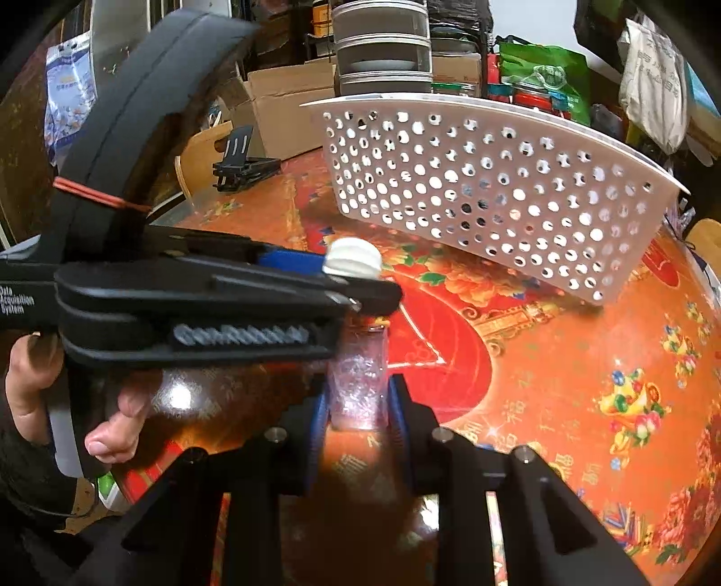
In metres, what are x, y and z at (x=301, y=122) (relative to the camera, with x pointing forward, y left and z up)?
(0.465, 0.113, 0.384)

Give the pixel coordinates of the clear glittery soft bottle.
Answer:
(358, 383)

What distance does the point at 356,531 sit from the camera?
96 millimetres

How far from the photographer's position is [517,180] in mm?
135

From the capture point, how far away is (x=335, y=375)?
0.130 meters

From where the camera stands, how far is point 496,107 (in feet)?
0.785

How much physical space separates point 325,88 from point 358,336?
23.12 inches

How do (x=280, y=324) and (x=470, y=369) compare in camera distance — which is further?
(x=470, y=369)

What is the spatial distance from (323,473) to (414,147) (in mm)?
202

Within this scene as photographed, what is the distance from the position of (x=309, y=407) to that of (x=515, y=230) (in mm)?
168

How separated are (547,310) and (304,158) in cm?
49.7

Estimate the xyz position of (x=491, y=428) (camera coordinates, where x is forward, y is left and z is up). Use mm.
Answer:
(122, -70, -62)

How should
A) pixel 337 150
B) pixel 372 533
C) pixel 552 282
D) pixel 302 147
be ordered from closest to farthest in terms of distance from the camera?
pixel 372 533
pixel 552 282
pixel 337 150
pixel 302 147

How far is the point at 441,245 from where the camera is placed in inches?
9.15

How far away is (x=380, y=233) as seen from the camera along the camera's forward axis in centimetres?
25.4

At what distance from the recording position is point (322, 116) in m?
0.184

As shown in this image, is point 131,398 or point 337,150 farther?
point 337,150

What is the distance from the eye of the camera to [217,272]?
0.069 m
